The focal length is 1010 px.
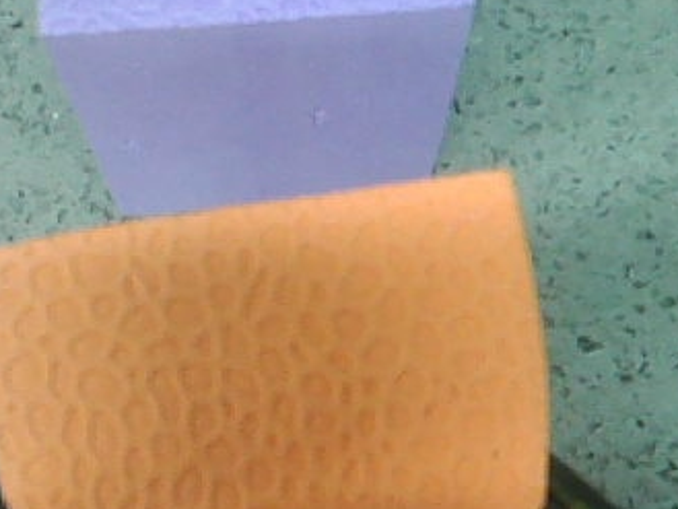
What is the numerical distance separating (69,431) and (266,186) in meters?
0.10

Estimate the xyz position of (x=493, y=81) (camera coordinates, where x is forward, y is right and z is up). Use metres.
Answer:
(0.204, 0.030, 0.034)

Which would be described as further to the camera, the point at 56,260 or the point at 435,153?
the point at 435,153

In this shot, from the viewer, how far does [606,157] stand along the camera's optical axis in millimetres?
197

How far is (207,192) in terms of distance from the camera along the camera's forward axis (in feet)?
0.61

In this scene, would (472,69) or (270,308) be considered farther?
(472,69)

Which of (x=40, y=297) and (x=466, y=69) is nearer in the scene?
(x=40, y=297)

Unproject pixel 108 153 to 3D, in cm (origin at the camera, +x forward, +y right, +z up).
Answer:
(16.8, -3.9, 1.7)

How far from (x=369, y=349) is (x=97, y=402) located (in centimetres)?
2.7

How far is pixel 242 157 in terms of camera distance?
174mm

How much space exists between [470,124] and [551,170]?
0.058ft

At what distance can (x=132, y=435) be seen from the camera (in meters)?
0.09

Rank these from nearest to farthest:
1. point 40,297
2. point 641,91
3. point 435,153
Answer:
point 40,297, point 435,153, point 641,91

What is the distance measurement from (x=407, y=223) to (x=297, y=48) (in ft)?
0.17

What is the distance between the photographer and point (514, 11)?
21.0 centimetres

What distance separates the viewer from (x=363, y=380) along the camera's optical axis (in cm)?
9.8

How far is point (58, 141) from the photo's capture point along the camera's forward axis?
0.651ft

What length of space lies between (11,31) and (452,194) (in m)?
0.14

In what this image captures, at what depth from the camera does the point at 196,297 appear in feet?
0.32

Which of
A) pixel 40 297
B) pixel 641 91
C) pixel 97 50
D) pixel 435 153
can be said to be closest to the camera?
pixel 40 297

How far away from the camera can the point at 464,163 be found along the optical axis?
197 mm

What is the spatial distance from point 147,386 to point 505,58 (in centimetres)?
13.3

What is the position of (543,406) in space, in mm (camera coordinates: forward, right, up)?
(101, 20, -15)
